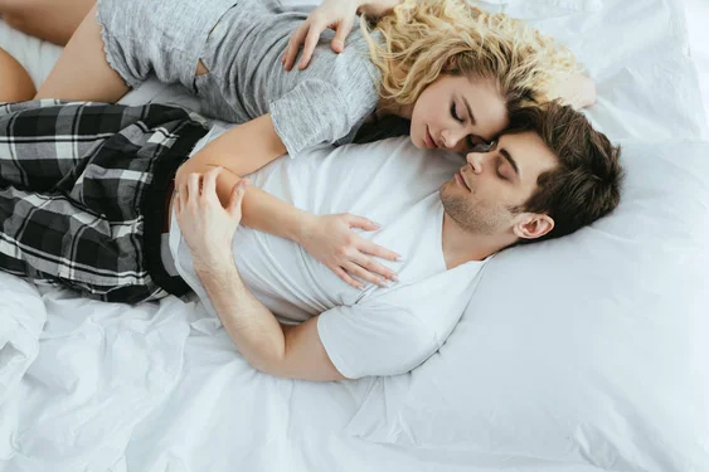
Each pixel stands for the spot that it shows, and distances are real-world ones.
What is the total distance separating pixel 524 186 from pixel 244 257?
1.71ft

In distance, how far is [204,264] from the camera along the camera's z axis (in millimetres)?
1095

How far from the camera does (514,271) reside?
108 centimetres

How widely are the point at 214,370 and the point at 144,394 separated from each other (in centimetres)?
13

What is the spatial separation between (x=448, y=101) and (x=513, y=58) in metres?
0.14

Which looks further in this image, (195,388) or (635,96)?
(635,96)

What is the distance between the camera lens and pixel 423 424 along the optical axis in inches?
39.7

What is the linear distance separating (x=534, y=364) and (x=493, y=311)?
12 centimetres

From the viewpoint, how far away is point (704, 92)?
4.74ft

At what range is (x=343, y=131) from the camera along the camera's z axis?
116 cm

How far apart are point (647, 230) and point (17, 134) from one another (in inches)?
47.8

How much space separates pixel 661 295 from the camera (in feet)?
3.22

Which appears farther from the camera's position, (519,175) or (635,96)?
(635,96)

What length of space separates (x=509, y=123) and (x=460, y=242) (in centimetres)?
24

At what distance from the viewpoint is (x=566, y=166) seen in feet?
3.45

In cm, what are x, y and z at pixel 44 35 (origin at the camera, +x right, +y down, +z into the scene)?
(-75, -48, 146)

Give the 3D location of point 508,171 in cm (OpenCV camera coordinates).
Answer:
(26, -11, 105)

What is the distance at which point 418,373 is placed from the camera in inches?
41.0

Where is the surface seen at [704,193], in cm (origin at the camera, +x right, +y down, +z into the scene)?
(62, -8, 108)

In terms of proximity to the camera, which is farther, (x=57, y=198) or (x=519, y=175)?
(x=57, y=198)

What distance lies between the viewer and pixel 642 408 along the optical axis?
0.90m
